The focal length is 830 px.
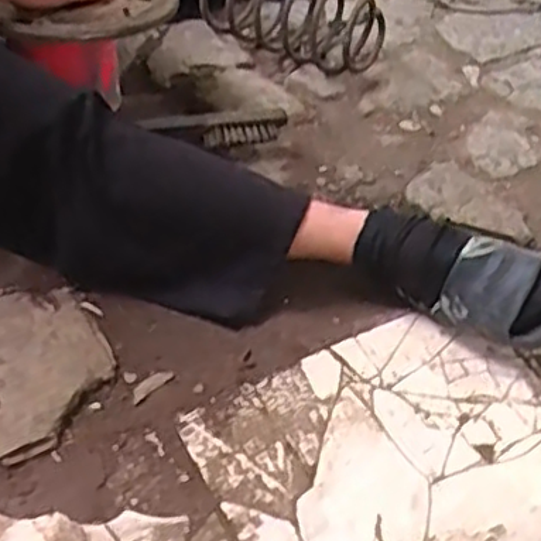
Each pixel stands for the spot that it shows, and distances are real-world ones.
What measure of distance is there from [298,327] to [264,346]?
0.051 meters

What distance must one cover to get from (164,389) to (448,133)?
626mm

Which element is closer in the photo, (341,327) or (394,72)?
(341,327)

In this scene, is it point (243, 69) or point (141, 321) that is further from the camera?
point (243, 69)

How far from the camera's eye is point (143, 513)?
2.695 ft

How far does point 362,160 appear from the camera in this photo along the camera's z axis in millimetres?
1198

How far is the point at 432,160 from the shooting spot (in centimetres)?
119.7

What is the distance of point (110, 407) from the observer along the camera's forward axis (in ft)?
2.970

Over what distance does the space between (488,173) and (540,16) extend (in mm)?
533

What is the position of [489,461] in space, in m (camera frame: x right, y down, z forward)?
(0.232, 0.202, 0.873)

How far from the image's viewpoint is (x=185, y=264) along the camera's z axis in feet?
3.268

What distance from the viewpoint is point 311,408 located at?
916mm

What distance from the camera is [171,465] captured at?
86.9cm

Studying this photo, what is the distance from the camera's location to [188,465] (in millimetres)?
869

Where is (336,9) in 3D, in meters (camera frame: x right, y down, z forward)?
(0.113, -0.445, 1.410)

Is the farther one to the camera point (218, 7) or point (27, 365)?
point (218, 7)

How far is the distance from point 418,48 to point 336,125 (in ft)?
0.922

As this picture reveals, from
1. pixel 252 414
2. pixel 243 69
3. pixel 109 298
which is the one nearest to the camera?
pixel 252 414

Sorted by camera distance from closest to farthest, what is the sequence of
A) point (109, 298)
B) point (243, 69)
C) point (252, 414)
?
point (252, 414)
point (109, 298)
point (243, 69)

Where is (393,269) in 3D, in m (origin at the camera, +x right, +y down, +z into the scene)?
(0.145, -0.002, 0.976)

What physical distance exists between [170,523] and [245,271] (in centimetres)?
30.4

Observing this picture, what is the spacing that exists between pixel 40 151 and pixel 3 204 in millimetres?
116

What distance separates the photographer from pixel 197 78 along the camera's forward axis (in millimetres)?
1346
